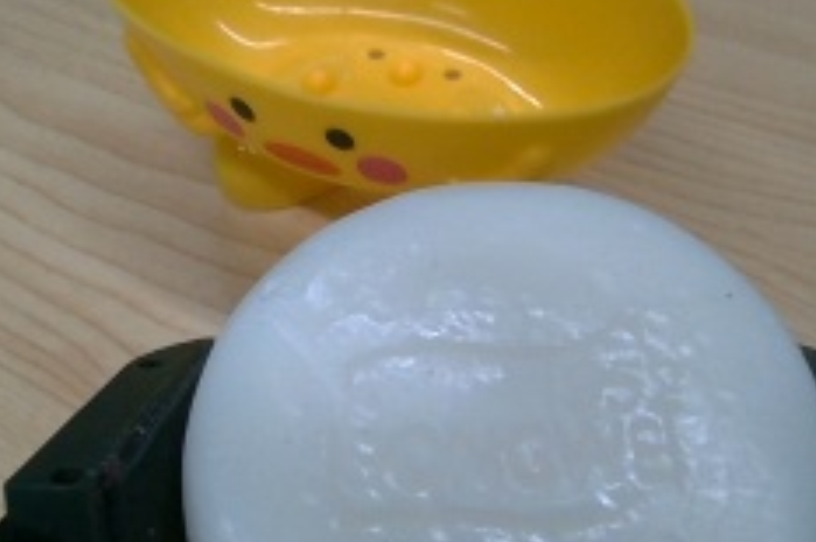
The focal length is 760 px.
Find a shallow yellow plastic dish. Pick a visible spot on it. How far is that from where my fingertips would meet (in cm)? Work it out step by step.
Where the fingertips would meet: at (482, 404), depth ≈ 11.2 cm
Shallow yellow plastic dish: at (390, 68), depth ≈ 18.4 cm
Forward = object depth - fingertip depth = 18.4 - 11.2 = 7.2 cm
Right of the fingertips ≈ -1.7 cm
Down from the fingertips ≈ -7.7 cm
Distance = √(forward² + right² + down²) = √(7.2² + (-1.7)² + (-7.7)²) = 10.7 cm
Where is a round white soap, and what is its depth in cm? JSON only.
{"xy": [513, 512], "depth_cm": 6.6}
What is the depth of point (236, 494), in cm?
7.0
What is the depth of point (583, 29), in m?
0.164
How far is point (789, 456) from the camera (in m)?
0.070
